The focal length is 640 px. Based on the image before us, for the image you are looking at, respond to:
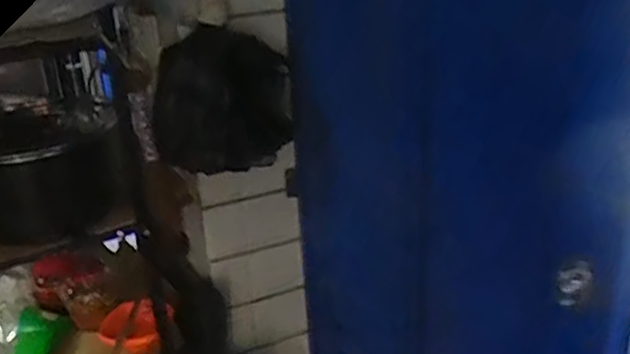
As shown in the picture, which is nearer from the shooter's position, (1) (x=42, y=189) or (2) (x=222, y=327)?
(1) (x=42, y=189)

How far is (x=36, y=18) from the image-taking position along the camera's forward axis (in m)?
0.875

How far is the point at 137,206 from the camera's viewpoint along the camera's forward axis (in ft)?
3.331

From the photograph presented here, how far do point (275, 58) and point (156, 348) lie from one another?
53.8 centimetres

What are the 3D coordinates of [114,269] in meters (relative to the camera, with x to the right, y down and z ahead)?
(-0.378, 0.175, 1.211)

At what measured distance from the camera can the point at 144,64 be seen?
122.1cm

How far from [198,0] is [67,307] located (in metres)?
0.638

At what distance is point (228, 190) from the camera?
113.5 centimetres

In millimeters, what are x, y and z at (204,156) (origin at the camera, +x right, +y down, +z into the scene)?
(-173, -32, 1007)

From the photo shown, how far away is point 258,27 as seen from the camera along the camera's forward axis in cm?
111.1

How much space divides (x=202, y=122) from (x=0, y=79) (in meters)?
0.664

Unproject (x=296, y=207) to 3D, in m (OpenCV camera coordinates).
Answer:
(-0.036, 0.058, 1.226)

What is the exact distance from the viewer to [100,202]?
116.0 centimetres

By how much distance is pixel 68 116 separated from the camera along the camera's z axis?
1.085m

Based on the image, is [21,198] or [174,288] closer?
[21,198]

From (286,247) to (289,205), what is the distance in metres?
0.089

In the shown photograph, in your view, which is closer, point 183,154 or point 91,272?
point 183,154

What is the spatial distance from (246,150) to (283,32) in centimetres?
22.7

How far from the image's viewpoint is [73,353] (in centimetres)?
113.9

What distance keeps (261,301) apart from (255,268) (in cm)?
6.9

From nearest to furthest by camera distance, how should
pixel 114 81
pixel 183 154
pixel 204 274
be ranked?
pixel 114 81
pixel 183 154
pixel 204 274

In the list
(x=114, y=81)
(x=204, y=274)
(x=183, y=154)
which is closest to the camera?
(x=114, y=81)

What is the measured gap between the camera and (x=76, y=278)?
3.962 ft
